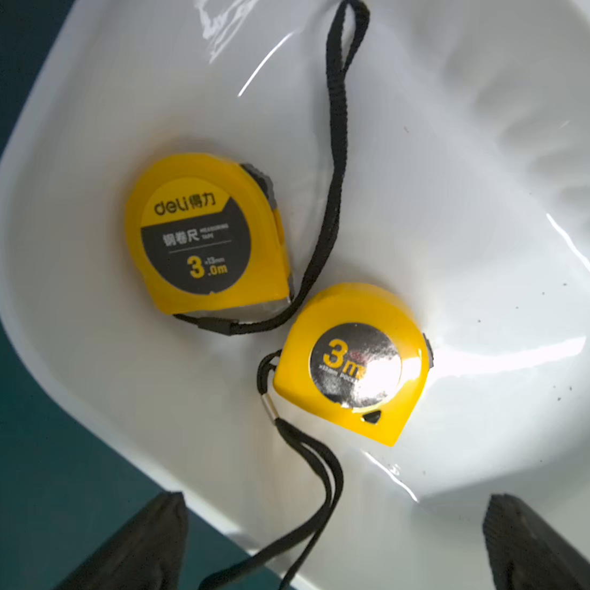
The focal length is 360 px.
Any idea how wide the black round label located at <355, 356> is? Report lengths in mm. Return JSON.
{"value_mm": 35}
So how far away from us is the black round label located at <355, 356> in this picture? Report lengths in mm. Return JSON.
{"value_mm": 139}
